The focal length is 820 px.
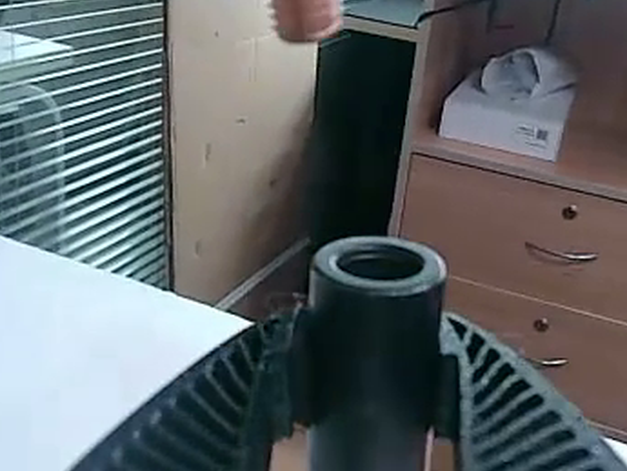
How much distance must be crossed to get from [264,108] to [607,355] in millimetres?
666

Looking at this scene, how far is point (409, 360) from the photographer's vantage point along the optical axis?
13.0 cm

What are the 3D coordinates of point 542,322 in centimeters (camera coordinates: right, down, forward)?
(33.0, 12.7, 116.0)

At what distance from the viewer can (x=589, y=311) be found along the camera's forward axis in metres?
1.124

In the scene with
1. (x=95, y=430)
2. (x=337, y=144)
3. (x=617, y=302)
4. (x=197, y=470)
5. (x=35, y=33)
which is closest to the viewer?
(x=197, y=470)

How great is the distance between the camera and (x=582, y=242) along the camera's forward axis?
43.17 inches

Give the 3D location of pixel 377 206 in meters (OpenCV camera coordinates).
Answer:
(0.146, -0.067, 1.879)

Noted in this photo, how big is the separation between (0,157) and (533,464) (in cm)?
96.0

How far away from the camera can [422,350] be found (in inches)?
5.16

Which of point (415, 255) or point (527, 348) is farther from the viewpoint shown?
point (527, 348)

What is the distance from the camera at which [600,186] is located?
1065mm

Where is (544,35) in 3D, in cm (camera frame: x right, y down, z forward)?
(36.3, -31.6, 125.6)

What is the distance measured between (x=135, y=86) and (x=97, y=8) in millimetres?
113

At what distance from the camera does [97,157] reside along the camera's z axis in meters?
1.069

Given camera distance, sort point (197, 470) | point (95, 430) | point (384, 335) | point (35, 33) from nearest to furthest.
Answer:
point (197, 470)
point (384, 335)
point (95, 430)
point (35, 33)

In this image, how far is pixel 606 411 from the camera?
116.3 cm

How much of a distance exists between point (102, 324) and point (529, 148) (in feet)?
2.571

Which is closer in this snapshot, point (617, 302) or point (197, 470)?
point (197, 470)

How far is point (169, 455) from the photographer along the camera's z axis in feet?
0.335

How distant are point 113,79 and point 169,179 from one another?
0.563 feet

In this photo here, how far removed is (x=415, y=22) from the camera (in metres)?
1.498

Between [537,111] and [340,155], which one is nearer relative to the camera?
[537,111]

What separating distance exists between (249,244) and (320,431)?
4.203ft
